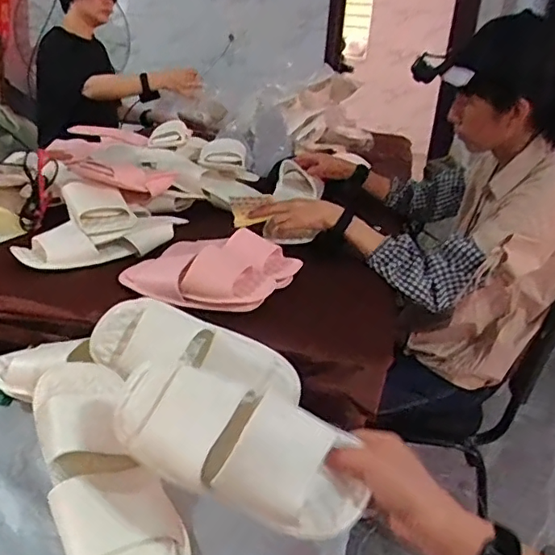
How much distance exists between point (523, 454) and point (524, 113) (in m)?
1.449

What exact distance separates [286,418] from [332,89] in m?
1.469

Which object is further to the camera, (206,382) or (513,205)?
(513,205)

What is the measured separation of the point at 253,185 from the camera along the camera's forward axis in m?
1.368

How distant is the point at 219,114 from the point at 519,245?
1.142 m

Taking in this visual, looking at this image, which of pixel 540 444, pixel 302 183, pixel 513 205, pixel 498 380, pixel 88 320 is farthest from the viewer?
pixel 540 444

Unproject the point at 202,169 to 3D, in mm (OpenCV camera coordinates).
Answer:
(-170, -245, 1251)

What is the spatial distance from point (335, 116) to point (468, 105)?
81.1 cm

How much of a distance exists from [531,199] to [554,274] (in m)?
0.226

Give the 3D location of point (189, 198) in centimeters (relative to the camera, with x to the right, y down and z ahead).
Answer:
(-18.9, -16.8, 118.6)

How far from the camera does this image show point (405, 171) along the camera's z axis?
1.844 meters

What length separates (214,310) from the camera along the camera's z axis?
2.641 ft

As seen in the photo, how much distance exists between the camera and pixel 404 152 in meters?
1.874

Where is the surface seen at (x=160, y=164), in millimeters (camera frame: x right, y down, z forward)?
(-266, -256, 1261)

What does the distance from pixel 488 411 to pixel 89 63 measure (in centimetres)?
171.1

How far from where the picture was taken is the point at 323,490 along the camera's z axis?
0.477m

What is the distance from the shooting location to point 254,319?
78.9 centimetres

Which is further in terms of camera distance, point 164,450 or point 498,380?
point 498,380

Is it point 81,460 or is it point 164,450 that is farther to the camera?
point 81,460

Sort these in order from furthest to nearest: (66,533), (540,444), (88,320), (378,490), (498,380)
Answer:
1. (540,444)
2. (498,380)
3. (88,320)
4. (66,533)
5. (378,490)

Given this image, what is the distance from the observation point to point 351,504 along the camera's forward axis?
46.8 centimetres

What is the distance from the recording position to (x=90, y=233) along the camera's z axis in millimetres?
982

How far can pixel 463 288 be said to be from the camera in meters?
0.994
